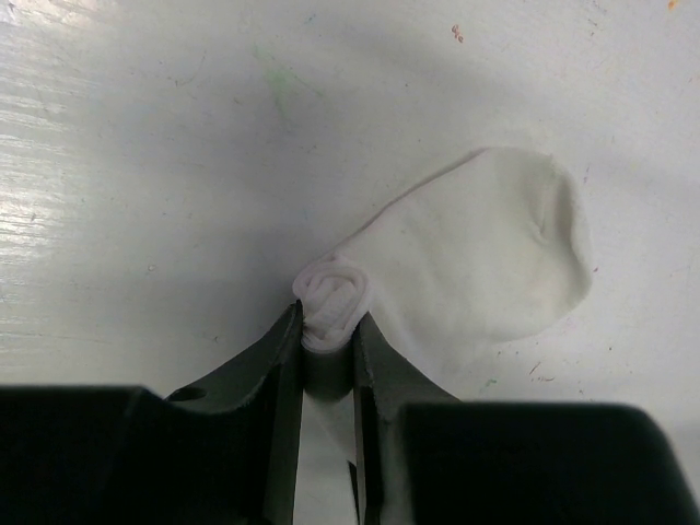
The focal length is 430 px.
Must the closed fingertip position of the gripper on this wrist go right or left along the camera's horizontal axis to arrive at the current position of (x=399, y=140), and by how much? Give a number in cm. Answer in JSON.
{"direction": "right", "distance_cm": 2.4}

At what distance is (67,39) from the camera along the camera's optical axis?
0.102 m

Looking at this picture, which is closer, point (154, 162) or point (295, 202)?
point (154, 162)

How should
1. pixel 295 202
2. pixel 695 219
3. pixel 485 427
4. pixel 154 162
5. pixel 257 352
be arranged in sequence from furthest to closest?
pixel 695 219 > pixel 295 202 > pixel 154 162 > pixel 257 352 > pixel 485 427

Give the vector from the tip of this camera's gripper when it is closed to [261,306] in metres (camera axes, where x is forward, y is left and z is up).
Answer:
(0.002, 0.025, 0.003)

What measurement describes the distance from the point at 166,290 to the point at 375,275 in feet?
0.245

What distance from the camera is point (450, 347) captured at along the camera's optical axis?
0.646 ft

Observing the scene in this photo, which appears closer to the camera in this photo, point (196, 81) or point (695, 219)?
point (196, 81)

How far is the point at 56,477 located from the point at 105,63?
4.28 inches

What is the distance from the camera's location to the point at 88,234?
0.393 feet

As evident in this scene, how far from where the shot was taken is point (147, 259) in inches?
5.08

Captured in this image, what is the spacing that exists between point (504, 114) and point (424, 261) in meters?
0.064

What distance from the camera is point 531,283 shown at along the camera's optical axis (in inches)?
8.10

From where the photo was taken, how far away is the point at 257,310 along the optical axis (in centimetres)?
15.1

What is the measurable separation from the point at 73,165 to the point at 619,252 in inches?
9.69

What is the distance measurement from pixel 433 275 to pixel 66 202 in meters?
0.130

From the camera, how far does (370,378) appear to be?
8.5cm

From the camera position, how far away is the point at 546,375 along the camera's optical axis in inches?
9.53

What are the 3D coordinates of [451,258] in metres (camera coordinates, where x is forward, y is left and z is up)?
(0.178, -0.043, 0.003)

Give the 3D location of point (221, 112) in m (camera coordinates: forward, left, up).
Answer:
(0.122, 0.036, 0.044)

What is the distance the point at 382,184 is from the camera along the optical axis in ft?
0.500

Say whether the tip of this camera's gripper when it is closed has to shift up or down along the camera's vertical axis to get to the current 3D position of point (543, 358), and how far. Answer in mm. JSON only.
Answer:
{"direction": "down", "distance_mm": 33}

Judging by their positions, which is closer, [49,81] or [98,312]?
[49,81]

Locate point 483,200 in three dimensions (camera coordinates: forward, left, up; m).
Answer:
(0.175, -0.055, 0.026)

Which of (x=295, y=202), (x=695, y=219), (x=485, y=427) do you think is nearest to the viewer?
(x=485, y=427)

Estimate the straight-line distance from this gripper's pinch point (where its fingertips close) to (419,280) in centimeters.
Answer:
4.5

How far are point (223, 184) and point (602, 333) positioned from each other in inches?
9.08
